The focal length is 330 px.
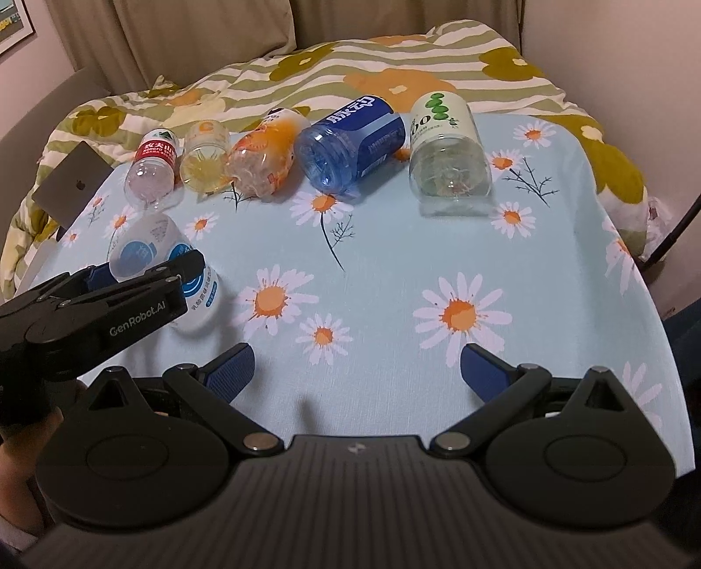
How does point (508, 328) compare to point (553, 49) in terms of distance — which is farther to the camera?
point (553, 49)

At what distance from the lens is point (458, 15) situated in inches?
39.60

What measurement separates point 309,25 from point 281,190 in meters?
1.21

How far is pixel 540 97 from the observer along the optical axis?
0.60 m

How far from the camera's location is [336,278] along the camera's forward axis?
0.24m

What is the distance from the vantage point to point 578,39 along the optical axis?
23.02 inches

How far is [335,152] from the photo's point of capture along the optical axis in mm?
252

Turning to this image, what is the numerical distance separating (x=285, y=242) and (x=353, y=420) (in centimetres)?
15.6

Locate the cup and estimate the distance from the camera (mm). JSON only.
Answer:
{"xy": [202, 306], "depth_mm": 219}

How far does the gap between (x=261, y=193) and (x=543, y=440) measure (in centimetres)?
29.5

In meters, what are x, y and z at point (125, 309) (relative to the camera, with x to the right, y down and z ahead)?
(-0.104, 0.016, 0.121)

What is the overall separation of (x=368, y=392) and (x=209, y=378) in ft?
0.38

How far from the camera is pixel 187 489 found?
0.04 meters

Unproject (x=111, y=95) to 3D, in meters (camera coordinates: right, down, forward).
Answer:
(-1.329, -0.974, 1.208)

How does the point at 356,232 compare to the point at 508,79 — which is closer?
the point at 356,232

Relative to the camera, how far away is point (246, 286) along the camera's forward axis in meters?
0.25

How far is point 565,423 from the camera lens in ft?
0.18

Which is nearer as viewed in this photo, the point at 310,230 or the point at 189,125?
the point at 310,230
